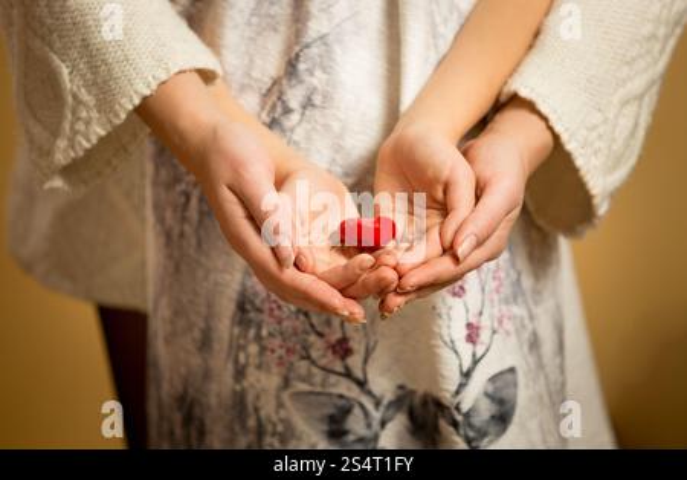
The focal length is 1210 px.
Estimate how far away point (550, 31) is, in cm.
82.6
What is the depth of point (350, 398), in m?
0.863
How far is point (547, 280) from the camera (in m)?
0.901
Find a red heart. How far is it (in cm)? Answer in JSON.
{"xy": [367, 233], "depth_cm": 76.8}
